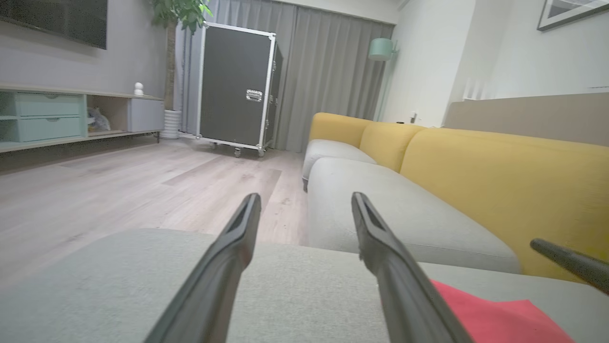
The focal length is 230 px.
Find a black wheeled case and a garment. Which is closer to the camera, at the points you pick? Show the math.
Black wheeled case: at (235, 85), depth ≈ 237.9 cm
Garment: at (495, 319), depth ≈ 23.4 cm
Compare the depths: 23.4 < 237.9
Closer: garment
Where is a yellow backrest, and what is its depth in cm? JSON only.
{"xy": [499, 181], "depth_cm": 80.2}
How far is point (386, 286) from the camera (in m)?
0.07
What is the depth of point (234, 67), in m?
2.33
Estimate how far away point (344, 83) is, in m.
3.43
